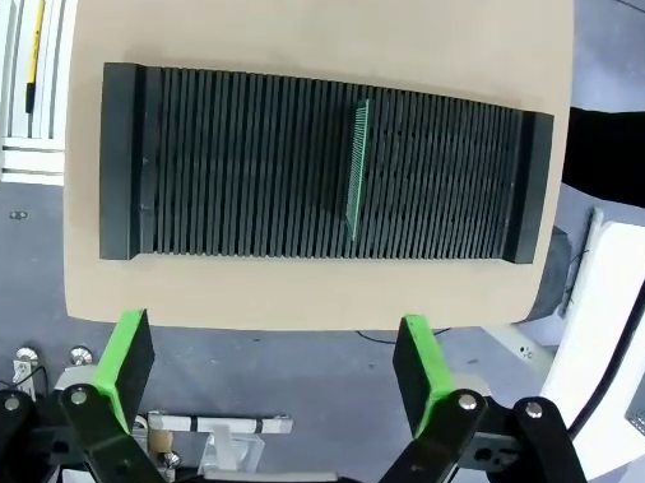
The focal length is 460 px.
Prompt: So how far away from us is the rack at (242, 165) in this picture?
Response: 432 mm

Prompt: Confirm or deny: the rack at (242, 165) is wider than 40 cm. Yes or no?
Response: no

